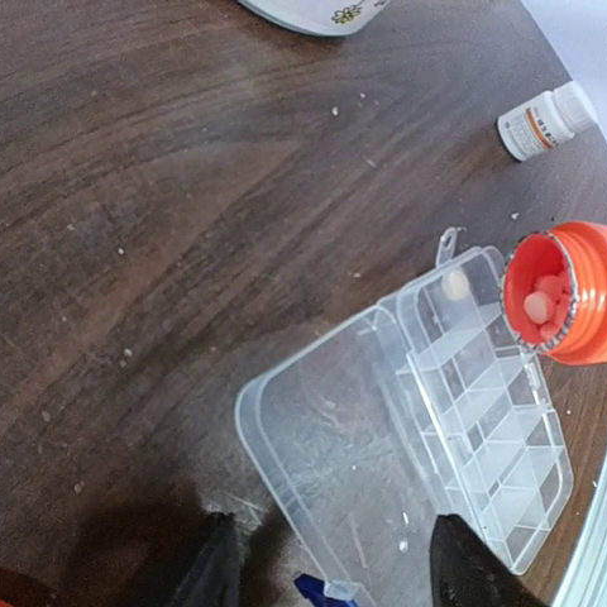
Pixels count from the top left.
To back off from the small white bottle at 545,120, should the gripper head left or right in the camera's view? Left.
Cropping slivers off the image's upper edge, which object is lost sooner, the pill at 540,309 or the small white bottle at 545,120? The small white bottle.
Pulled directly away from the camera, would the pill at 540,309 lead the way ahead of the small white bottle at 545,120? No.
